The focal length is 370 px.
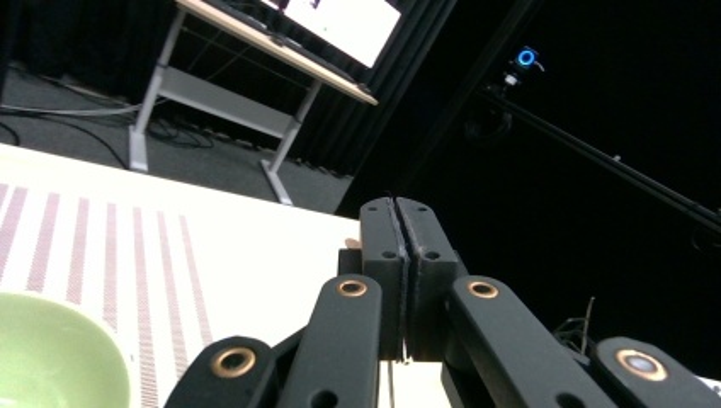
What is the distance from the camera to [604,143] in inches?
51.73

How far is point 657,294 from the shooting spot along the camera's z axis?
1148mm

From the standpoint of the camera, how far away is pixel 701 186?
3.621ft

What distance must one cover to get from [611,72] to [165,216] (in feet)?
5.053

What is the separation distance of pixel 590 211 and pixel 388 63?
5.612ft

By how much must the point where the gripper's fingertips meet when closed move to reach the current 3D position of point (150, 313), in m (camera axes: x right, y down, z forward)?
(-0.176, 0.079, 0.178)

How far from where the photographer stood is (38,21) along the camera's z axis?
5.535 ft

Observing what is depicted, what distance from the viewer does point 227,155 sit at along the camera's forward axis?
221.2 centimetres

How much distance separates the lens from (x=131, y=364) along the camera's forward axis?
0.183 meters

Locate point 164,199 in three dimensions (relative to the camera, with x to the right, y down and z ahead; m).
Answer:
(-0.225, -0.005, 0.422)

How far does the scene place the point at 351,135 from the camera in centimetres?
272.2

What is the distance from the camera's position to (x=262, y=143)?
2580 millimetres

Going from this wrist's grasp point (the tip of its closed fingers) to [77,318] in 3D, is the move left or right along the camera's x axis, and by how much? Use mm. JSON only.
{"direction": "left", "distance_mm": 157}

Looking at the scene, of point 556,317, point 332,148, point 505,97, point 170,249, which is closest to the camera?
point 170,249

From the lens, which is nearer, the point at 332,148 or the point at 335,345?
the point at 335,345

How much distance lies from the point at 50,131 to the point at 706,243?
2383 millimetres

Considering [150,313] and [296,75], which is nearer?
[150,313]

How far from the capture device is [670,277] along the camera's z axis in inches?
44.53

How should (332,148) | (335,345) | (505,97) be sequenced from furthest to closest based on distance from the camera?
1. (332,148)
2. (505,97)
3. (335,345)

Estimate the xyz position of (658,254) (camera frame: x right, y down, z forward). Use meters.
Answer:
(0.946, 0.158, 1.160)

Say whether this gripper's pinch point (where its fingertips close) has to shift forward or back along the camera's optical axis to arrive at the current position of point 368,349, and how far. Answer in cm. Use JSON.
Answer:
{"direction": "back", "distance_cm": 5.8}

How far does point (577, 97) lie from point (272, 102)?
5.266 feet

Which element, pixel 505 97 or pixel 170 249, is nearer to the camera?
pixel 170 249

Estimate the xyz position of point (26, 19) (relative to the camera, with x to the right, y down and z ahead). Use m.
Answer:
(-1.508, -0.835, 1.661)

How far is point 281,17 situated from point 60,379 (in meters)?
2.016

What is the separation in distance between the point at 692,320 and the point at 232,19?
1.907m

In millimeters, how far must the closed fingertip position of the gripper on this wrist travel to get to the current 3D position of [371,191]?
1708
